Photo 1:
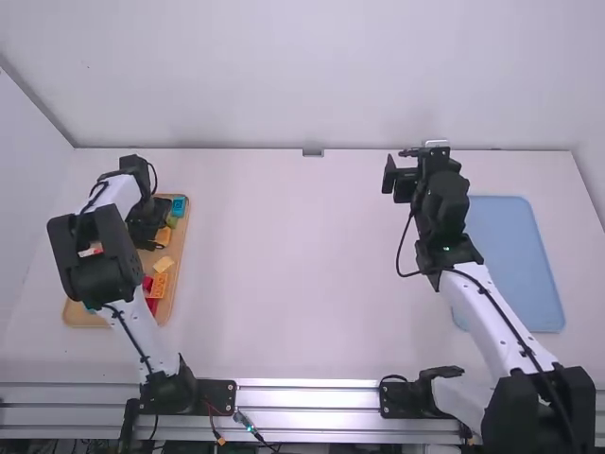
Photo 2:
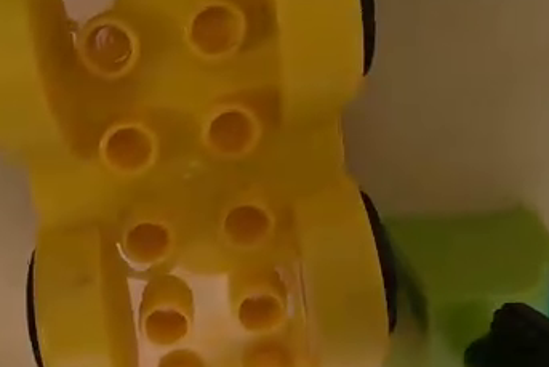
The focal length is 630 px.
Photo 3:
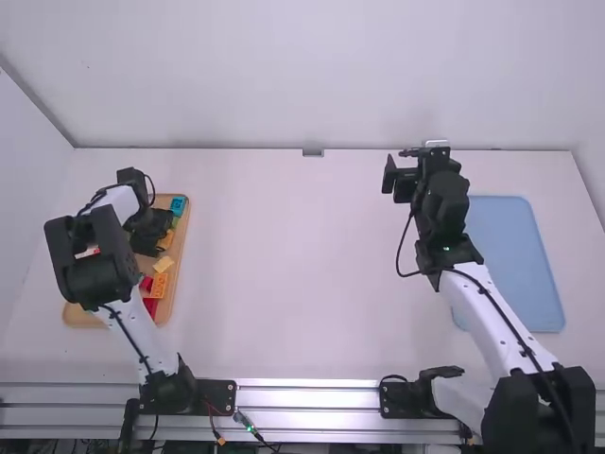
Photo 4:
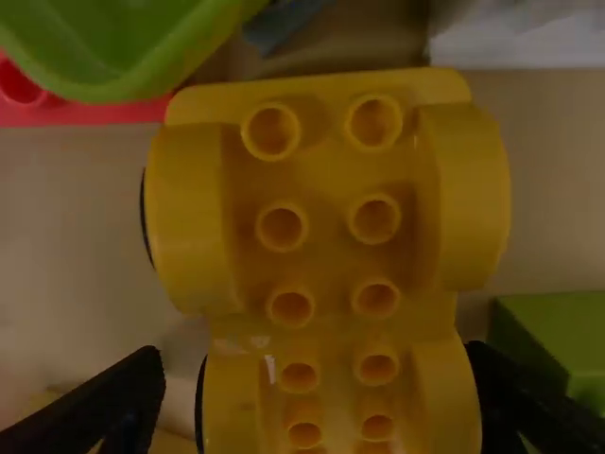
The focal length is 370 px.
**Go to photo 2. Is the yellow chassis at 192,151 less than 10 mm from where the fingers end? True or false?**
False

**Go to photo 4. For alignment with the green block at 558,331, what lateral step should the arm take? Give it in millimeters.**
54 mm to the right

